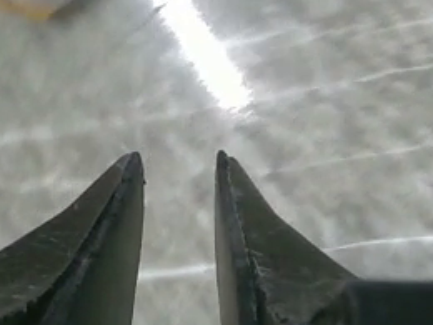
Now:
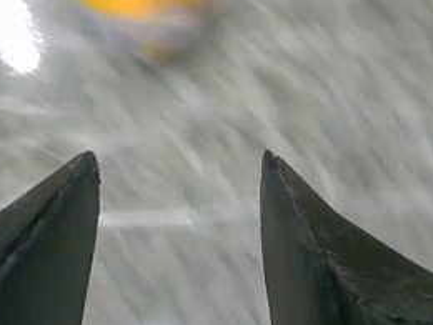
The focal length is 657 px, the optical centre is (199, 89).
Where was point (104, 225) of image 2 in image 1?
[137, 280]
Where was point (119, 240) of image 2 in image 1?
[151, 293]
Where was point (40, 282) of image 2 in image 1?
on the gripper
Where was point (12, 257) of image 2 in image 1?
on the gripper
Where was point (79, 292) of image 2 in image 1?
on the gripper
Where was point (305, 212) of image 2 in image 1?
on the gripper
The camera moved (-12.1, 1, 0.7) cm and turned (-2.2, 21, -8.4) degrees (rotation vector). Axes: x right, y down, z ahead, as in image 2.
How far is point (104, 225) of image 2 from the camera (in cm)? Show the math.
In image 1: (137, 280)
Lens distortion: small
With the camera's turn undone = (137, 280) rotated by (2.2, -21, 8.4) degrees = (-154, 242)
Parallax in x = -154 - 104 = -258 px
Pixels from centre = -154 - 199 = -353 px
Depth = (focal length * move right - pixels from centre * move ahead) / parallax = (657 * (-12.1) - (-353) * 0.7) / (-258) = (-7949.7 - (-247.1)) / (-258) = -7702.6 / (-258) = 29.9 cm
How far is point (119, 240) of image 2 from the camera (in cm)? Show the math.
In image 1: (151, 293)
Lens distortion: small
With the camera's turn undone = (151, 293) rotated by (2.2, -21, 8.4) degrees = (-139, 257)
Parallax in x = -139 - 119 = -258 px
Pixels from centre = -139 - 199 = -338 px
Depth = (focal length * move right - pixels from centre * move ahead) / parallax = (657 * (-12.1) - (-338) * 0.7) / (-258) = (-7949.7 - (-236.6)) / (-258) = -7713.1 / (-258) = 29.9 cm
